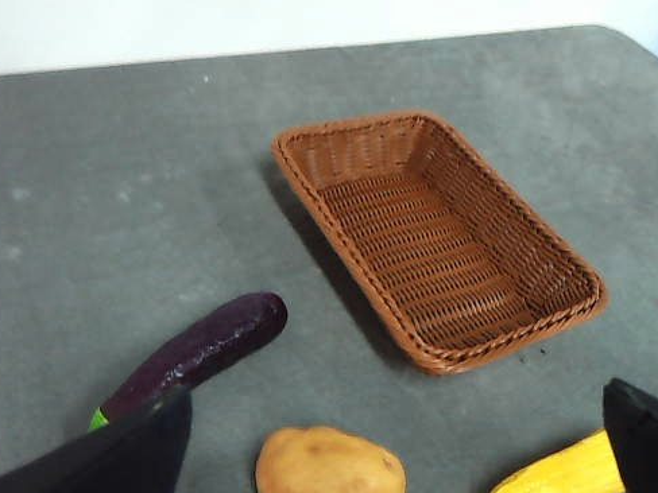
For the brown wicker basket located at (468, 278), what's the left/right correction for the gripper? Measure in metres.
It's 0.064 m to the right.

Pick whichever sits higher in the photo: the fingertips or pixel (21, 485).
In the photo, the fingertips appear higher than pixel (21, 485).

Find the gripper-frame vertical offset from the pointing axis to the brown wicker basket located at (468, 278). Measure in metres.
You'd move 0.127 m down.

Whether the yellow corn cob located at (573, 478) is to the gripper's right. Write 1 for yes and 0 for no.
1

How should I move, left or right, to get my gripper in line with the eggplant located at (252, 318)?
For the eggplant located at (252, 318), it's left.

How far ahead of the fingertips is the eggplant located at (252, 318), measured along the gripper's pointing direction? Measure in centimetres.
Approximately 29.6 cm.

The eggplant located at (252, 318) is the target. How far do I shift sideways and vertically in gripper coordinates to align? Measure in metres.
The alignment correction needed for the eggplant located at (252, 318) in gripper coordinates is 0.108 m to the left and 0.113 m down.

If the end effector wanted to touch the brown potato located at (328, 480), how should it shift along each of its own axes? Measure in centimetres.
The gripper should go 4.2 cm to the left, 16.4 cm down and 17.9 cm forward.

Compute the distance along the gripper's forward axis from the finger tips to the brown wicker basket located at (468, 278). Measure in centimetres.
About 41.8 cm.

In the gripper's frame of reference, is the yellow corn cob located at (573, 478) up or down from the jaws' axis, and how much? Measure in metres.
Move 0.199 m down.

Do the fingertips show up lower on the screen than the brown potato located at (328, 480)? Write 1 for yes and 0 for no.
0.

